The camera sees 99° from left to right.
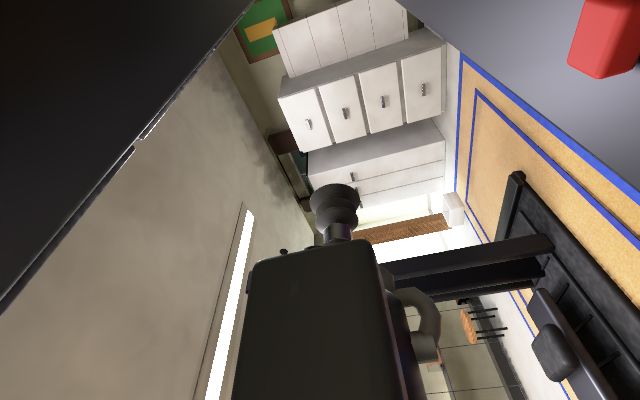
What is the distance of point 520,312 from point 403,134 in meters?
2.956

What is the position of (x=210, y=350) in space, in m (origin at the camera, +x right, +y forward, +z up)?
(-0.981, 2.449, -1.348)

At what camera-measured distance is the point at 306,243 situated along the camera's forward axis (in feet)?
20.793

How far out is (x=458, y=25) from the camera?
2.355 ft

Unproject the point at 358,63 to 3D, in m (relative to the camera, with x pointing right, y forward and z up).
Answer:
(0.516, 3.665, 1.830)

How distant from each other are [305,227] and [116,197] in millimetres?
4824

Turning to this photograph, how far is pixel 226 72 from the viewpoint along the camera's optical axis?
425.2cm

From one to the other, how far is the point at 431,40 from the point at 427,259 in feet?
9.290

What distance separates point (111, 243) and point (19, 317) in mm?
587

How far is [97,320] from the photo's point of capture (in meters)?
1.622

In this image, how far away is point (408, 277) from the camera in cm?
224.6

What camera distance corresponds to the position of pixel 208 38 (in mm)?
1320

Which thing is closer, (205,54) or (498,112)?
(205,54)

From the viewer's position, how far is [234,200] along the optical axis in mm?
3549

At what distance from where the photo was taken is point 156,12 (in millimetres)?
970

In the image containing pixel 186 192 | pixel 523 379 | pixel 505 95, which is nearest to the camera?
pixel 505 95

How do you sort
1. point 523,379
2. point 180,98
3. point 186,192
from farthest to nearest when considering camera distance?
point 523,379 → point 180,98 → point 186,192

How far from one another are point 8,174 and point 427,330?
684mm

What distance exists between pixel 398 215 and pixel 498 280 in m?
4.589

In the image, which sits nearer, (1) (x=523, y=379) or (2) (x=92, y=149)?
(2) (x=92, y=149)

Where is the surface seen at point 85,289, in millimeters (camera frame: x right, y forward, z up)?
(-1371, 1599, -523)

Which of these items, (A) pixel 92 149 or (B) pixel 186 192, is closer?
(A) pixel 92 149

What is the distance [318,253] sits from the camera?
0.066 m
